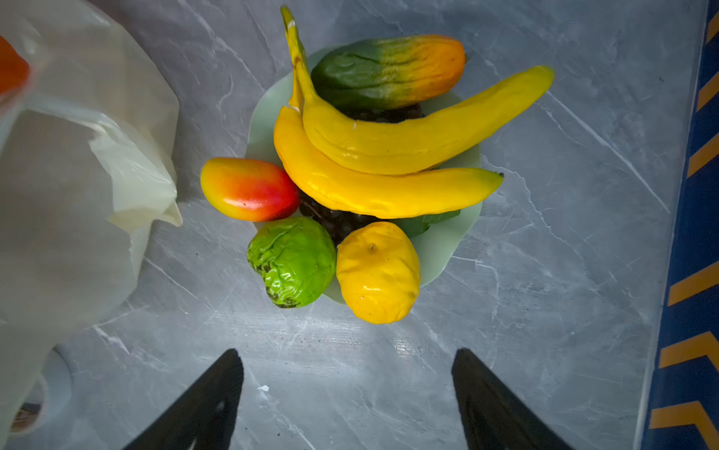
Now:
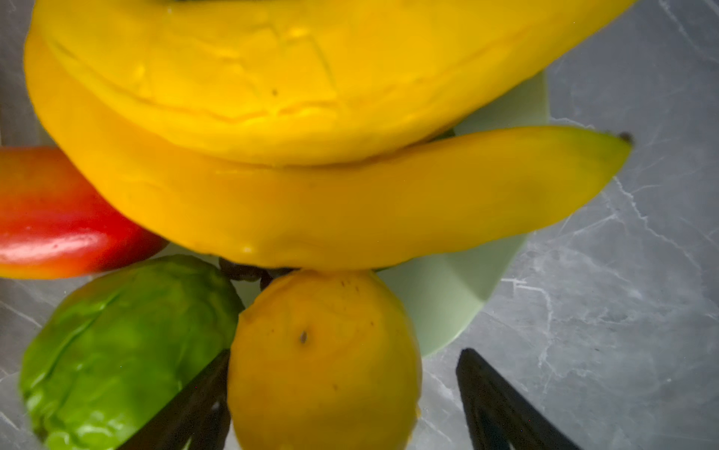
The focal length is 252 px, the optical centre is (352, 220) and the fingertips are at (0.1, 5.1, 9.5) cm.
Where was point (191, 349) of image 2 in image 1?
[323, 253]
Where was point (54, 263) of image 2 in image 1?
[260, 210]
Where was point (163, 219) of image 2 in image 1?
[327, 191]
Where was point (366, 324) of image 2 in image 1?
[399, 240]
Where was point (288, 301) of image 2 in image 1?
[364, 235]
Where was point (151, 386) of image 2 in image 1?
[309, 261]
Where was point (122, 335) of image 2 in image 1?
[301, 238]
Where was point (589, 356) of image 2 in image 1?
[523, 313]
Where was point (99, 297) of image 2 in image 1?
[288, 224]
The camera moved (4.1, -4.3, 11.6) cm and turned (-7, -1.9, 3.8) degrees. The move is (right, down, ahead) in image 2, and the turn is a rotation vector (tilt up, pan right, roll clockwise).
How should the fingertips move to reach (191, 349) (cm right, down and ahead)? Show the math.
In image 1: (323, 253)
Lens distortion: small
With the camera's turn undone = (323, 253) rotated by (7, 1.9, -3.8) degrees = (333, 224)
Parallax in x = 333 − 191 = 142 px
Pixels from centre = 333 − 352 = -19 px
Depth = (focal length × move right − pixels from centre × move ahead) ÷ parallax = (252 × 4.1 − (-19) × 11.6) ÷ 142 = (1033.2 − (-220.4)) ÷ 142 = 1253.6 ÷ 142 = 8.8 cm
Right of the camera ≈ -5.6 cm
Down from the camera ≈ 4.2 cm
From the fingertips = (right, down, depth) − fingertips = (-5.6, 4.2, 8.8) − (0.1, 5.1, 9.5) = (-5.7, -0.9, -0.7) cm
Between the fingers? no
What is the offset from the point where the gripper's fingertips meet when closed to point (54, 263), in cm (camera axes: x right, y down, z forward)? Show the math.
In image 1: (260, 210)
Lens distortion: small
With the camera's turn undone = (260, 210) rotated by (7, 1.9, -3.8) degrees = (267, 185)
Parallax in x = 267 − 54 = 213 px
Pixels from centre = 267 − 352 = -85 px
Depth = (focal length × move right − pixels from centre × move ahead) ÷ parallax = (252 × 4.1 − (-85) × 11.6) ÷ 213 = (1033.2 − (-986)) ÷ 213 = 2019.2 ÷ 213 = 9.5 cm
Right of the camera = (x − centre x) × depth ÷ focal length = (54 − 352) × 9.5 ÷ 252 = -11.2 cm
Down from the camera = (y − centre y) × depth ÷ focal length = (263 − 220) × 9.5 ÷ 252 = 1.6 cm
From the fingertips = (right, down, depth) − fingertips = (-11.2, 1.6, 9.5) − (0.1, 5.1, 9.5) = (-11.3, -3.5, 0.0) cm
Between the fingers? no
